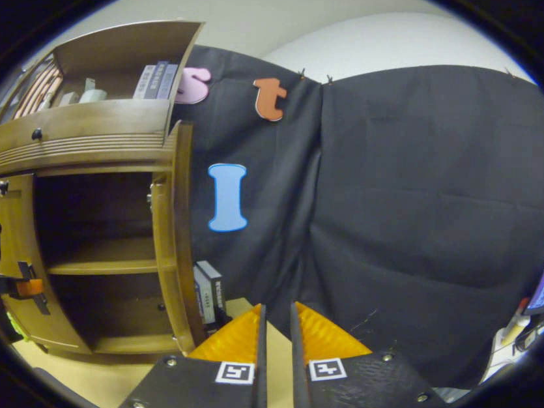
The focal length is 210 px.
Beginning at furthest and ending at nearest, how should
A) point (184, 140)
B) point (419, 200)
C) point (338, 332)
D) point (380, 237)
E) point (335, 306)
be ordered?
point (335, 306)
point (380, 237)
point (419, 200)
point (184, 140)
point (338, 332)

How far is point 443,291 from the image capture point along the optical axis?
433 millimetres

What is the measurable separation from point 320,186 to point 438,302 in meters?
0.728

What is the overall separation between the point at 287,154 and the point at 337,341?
2.897ft

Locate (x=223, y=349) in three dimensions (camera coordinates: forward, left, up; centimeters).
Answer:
(7.4, 2.3, -7.7)

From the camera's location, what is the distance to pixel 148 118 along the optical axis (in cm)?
29.5

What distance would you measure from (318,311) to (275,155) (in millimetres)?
849

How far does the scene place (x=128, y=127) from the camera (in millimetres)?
274

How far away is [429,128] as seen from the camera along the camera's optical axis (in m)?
0.529

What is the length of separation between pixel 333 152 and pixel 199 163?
1.882 feet

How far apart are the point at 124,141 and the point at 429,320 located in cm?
96.5

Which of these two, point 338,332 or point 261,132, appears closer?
point 338,332

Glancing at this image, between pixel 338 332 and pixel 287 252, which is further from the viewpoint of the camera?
pixel 287 252

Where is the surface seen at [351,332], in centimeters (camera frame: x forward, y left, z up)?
(67.2, -33.7, -60.4)

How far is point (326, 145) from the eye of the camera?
920mm

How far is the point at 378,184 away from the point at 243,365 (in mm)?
770

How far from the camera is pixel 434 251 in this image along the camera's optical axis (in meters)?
0.490

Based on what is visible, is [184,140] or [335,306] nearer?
[184,140]

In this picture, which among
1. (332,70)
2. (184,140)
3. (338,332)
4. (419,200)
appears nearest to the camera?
(338,332)

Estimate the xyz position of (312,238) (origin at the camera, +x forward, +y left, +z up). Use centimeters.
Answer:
(92.2, -18.4, -17.8)

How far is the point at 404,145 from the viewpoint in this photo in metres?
0.614

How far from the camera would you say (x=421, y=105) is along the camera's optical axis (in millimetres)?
547

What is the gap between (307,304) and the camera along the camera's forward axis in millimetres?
916
